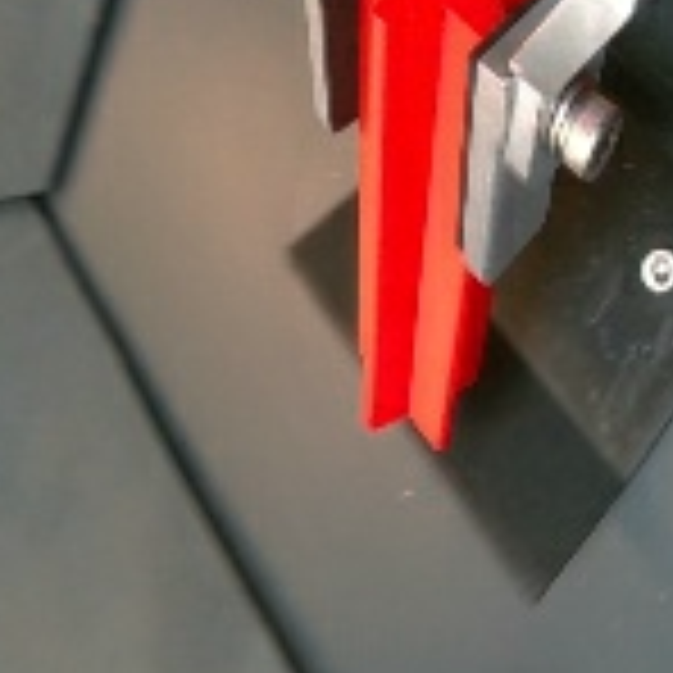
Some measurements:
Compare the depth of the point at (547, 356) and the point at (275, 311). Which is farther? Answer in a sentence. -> The point at (275, 311), it's more distant.
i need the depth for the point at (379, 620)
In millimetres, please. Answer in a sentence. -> The depth is 285 mm.
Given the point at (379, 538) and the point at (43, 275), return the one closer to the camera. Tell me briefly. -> Should be the point at (379, 538).
